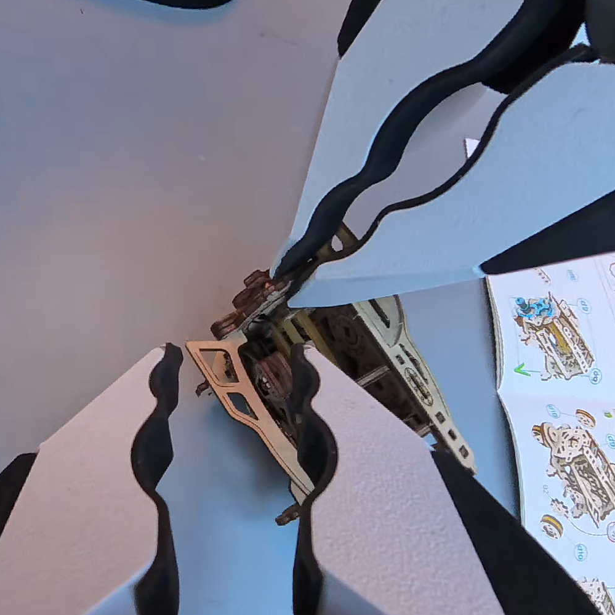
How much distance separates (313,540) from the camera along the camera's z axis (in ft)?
0.23

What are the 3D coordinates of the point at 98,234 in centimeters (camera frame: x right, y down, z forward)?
(-9.3, -2.9, 21.7)

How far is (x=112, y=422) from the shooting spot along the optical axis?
9.4 centimetres

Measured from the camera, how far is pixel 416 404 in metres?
0.16

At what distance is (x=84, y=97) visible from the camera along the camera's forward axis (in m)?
0.24

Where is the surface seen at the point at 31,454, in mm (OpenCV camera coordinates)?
(-52, 28, 84)

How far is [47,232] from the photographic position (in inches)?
8.19

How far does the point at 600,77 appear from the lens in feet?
0.34

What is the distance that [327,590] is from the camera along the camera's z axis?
0.07 metres

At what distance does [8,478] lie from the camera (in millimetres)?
78

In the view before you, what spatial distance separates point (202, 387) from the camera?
184mm

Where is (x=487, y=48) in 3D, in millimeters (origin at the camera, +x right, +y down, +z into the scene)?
(33, -47, 112)
